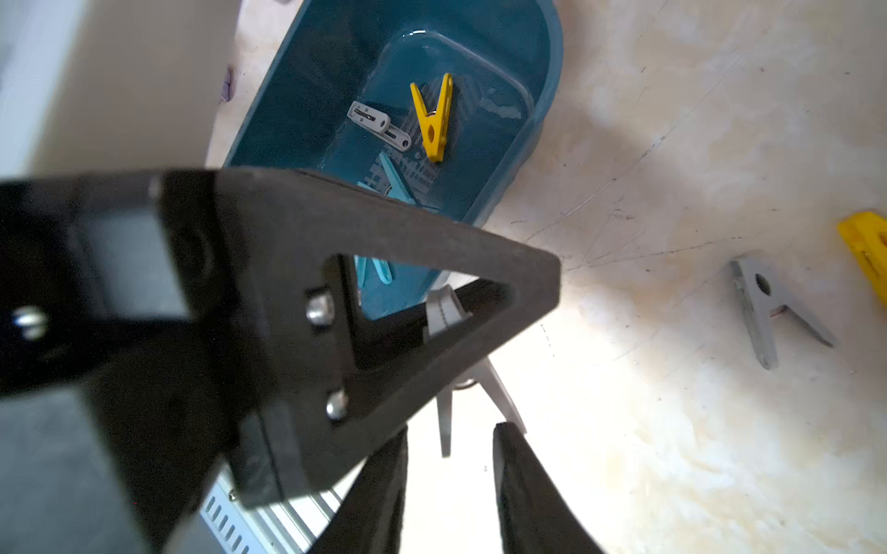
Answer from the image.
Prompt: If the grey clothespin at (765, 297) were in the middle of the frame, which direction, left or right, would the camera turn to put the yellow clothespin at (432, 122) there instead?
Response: left

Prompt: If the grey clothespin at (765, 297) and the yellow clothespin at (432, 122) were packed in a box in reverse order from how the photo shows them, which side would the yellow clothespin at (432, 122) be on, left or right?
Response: right

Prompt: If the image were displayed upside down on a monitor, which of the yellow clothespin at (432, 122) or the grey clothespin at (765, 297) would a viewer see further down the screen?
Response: the yellow clothespin

